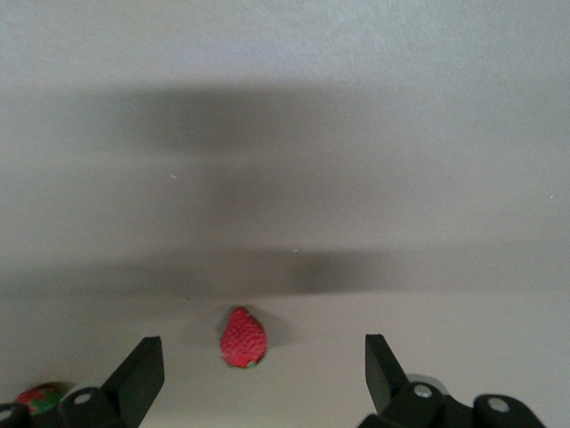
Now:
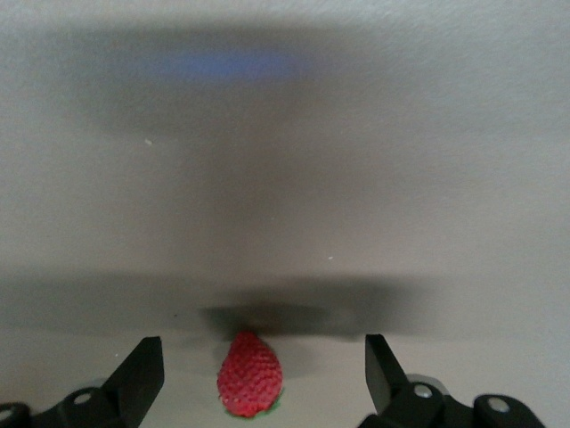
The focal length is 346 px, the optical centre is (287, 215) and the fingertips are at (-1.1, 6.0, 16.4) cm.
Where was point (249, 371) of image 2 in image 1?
[242, 333]
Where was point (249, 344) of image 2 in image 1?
[242, 316]
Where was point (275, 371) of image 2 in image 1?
[261, 334]
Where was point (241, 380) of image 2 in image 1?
[237, 339]
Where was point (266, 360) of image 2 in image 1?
[254, 327]
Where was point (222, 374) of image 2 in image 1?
[222, 336]
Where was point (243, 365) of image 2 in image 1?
[238, 329]
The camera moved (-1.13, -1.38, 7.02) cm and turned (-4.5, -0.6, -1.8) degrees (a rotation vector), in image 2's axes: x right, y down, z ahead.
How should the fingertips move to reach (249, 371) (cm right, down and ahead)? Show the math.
Same point in image 1: (242, 333)
Lens distortion: small
With the camera's turn undone = (242, 333) rotated by (4.5, 0.6, 1.8) degrees = (243, 302)
Shift in y = 302 - 371 = -69 px
Pixels from centre = 302 - 215 = 87 px
Depth = (focal length * move down - pixels from centre * move ahead) / shift = (346 * (-1.38) - 87 * 7.02) / (-69) = (-477.48 - 610.74) / (-69) = -1088.22 / (-69) = 15.8 cm
Right of the camera = (x - centre x) * depth / focal length = (249 - 287) * 15.8 / 346 = -1.7 cm
Down from the camera = (y - centre y) * depth / focal length = (371 - 215) * 15.8 / 346 = 7.1 cm
From the fingertips = (right, down, depth) - fingertips = (-1.7, 7.1, 15.8) - (-1.1, 6.0, 16.4) = (-0.6, 1.1, -0.6) cm
Is that point where the fingertips would close? maybe
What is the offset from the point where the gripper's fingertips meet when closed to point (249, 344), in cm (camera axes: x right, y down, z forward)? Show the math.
Same point in image 1: (242, 316)
Lens distortion: small
With the camera's turn undone = (242, 316) rotated by (4.5, 0.6, 1.8) degrees = (244, 286)
Shift in y = 286 - 344 = -58 px
Pixels from centre = 286 - 215 = 71 px
Depth = (focal length * move down - pixels from centre * move ahead) / shift = (346 * (-1.38) - 71 * 7.02) / (-58) = (-477.48 - 498.42) / (-58) = -975.9 / (-58) = 16.8 cm
Right of the camera = (x - centre x) * depth / focal length = (249 - 287) * 16.8 / 346 = -1.8 cm
Down from the camera = (y - centre y) * depth / focal length = (344 - 215) * 16.8 / 346 = 6.3 cm
From the fingertips = (right, down, depth) - fingertips = (-1.8, 6.3, 16.8) - (-1.1, 6.0, 16.4) = (-0.7, 0.3, 0.4) cm
Is that point where the fingertips would close? yes
